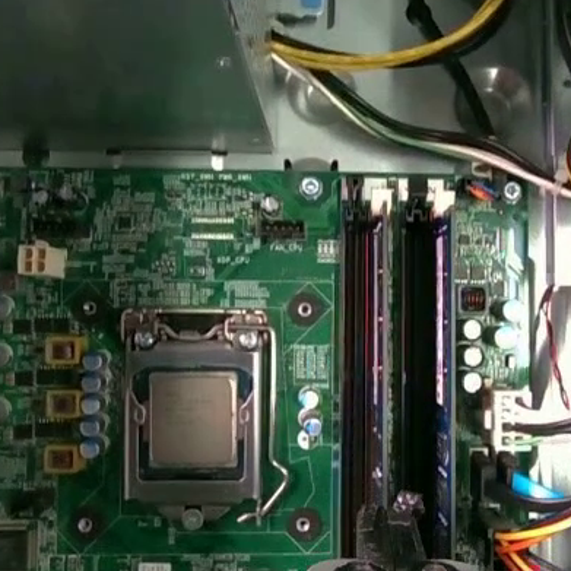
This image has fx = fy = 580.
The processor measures 30 mm across.
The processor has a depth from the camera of 196 mm.
